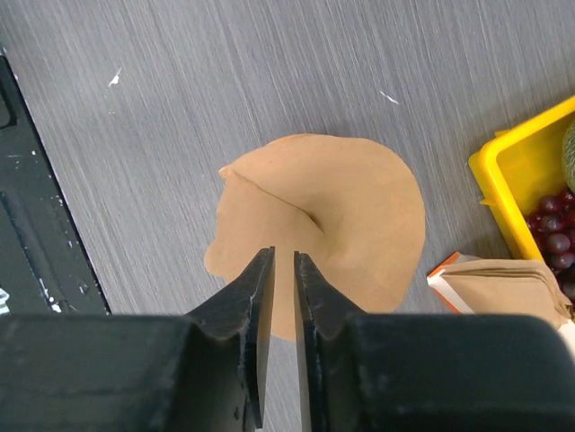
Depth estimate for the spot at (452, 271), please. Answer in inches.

It's about 15.4 in away.

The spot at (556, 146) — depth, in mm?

Somewhere near 383 mm.

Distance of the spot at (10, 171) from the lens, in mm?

About 381 mm from the camera.

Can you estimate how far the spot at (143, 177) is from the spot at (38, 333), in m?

Best guess: 0.382 m.

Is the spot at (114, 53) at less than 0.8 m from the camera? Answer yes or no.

yes

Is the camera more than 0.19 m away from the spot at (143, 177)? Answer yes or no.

yes

